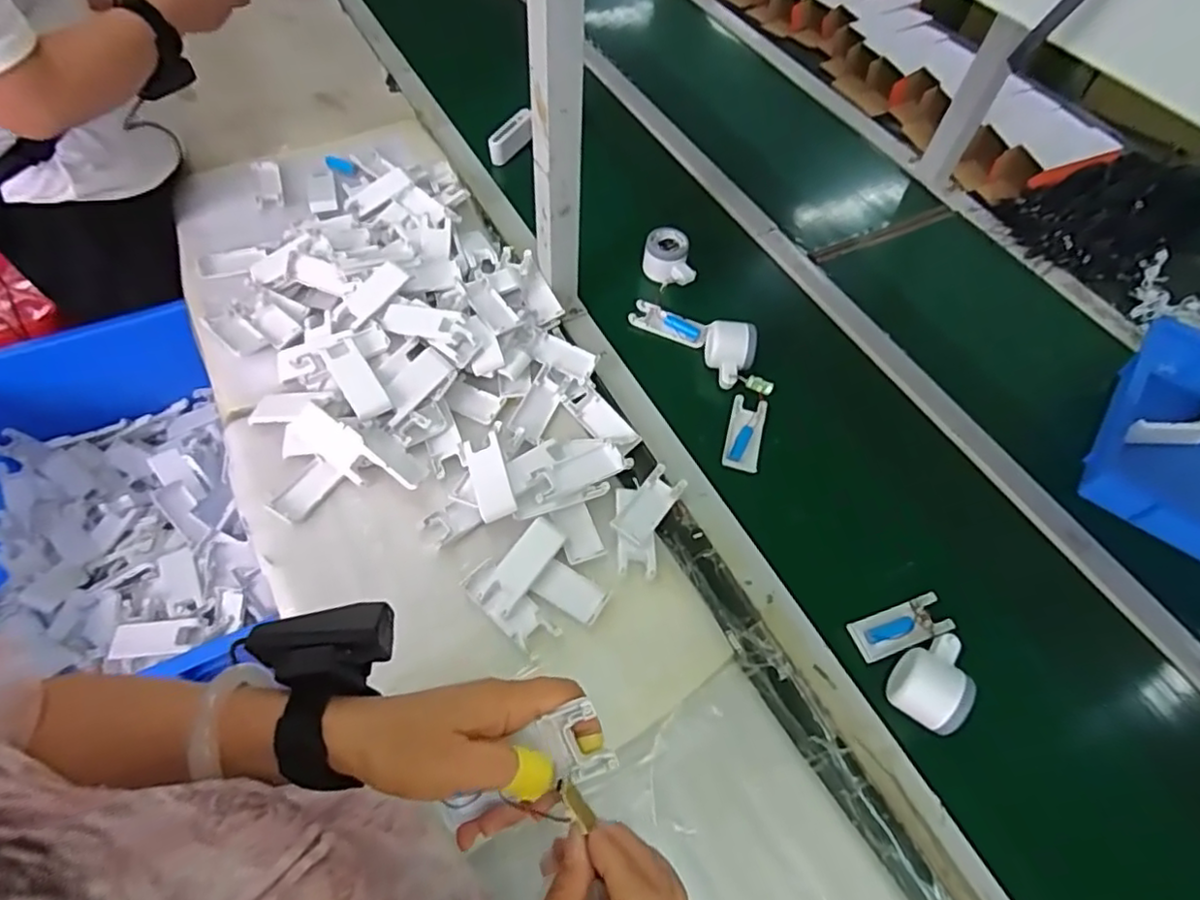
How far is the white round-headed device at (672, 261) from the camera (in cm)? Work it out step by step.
Opposite edges: (663, 227), (663, 287)
True size ≈ 8.3 cm
Size in pixels = 287 − 227 = 60 px
Focal length ≈ 620 px
Distance = focal length × true size / size in pixels = 620 × 8.3 / 60 = 85.8 cm
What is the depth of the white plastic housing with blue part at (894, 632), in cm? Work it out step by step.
Opposite edges: (862, 657), (952, 620)
True size ≈ 9.7 cm
Size in pixels = √((952 − 862)² + (657 − 620)²) = 97 px
Distance = focal length × true size / size in pixels = 620 × 9.7 / 97 = 62.0 cm
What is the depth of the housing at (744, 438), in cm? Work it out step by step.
Opposite edges: (760, 399), (746, 473)
True size ≈ 8.9 cm
Size in pixels = √((760 − 746)² + (473 − 399)²) = 75 px
Distance = focal length × true size / size in pixels = 620 × 8.9 / 75 = 73.6 cm
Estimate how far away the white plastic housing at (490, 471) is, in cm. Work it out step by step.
Opposite edges: (488, 433), (510, 514)
True size ≈ 8.9 cm
Size in pixels = √((510 − 488)² + (514 − 433)²) = 84 px
Distance = focal length × true size / size in pixels = 620 × 8.9 / 84 = 65.7 cm
